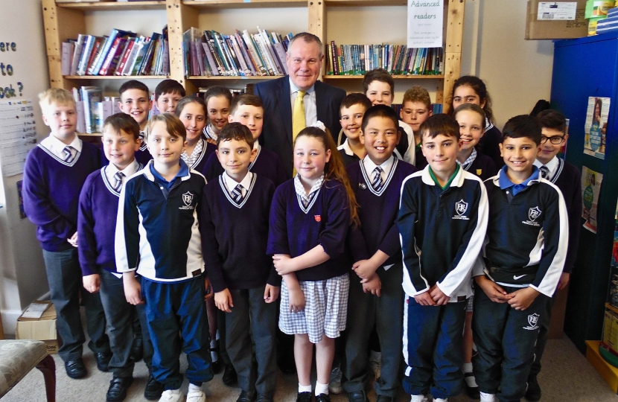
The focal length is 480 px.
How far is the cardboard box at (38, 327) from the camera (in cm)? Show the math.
Edge pixels: (49, 300), (49, 354)
Real size ≈ 29.6 cm
Apparent size = 354 − 300 = 54 px
Depth = focal length × real size / apparent size = 480 × 29.6 / 54 = 263.1 cm
